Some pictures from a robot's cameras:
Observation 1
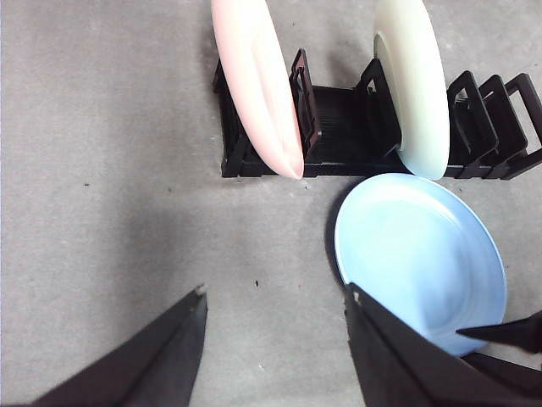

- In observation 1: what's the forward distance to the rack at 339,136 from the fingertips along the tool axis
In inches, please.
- 13.8 inches.
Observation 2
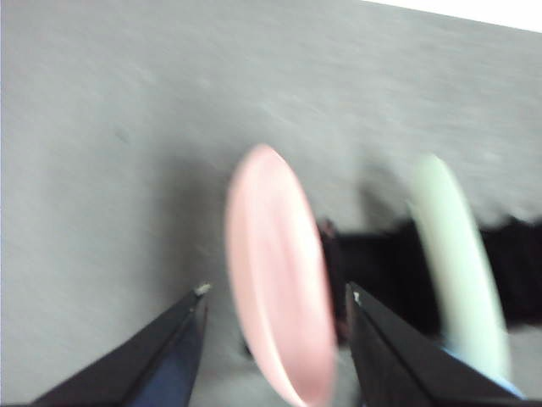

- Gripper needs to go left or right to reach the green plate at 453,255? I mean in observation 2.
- Right.
